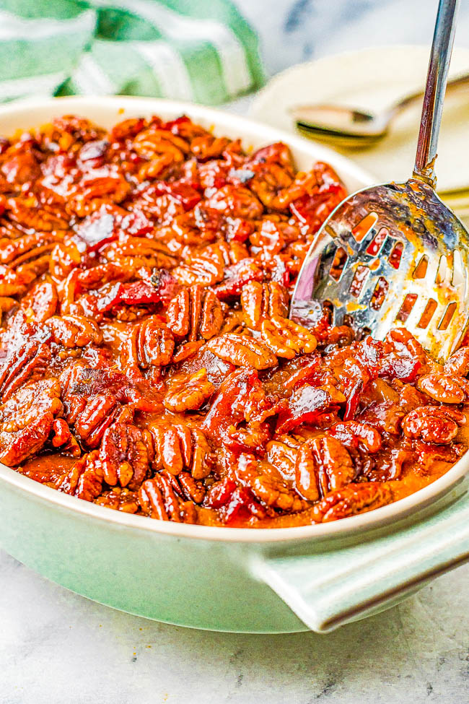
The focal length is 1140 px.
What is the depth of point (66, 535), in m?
0.443
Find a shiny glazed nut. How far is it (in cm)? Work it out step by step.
Location: (353, 500)
Edges: (314, 512), (391, 489)
Size in pixels = √((391 − 314)² + (512 − 489)²) = 80 px
Actual size ≈ 3.1 cm
Distance from the camera = focal length × actual size ÷ size in pixels = 1140 × 3.1 ÷ 80 = 44.2 cm
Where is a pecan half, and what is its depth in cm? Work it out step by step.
Location: (242, 351)
Edges: (208, 341), (276, 360)
Size in pixels = √((276 − 208)² + (360 − 341)²) = 71 px
Actual size ≈ 3.2 cm
Distance from the camera = focal length × actual size ÷ size in pixels = 1140 × 3.2 ÷ 71 = 51.4 cm
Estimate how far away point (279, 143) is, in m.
0.645
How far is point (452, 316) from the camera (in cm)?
53.8
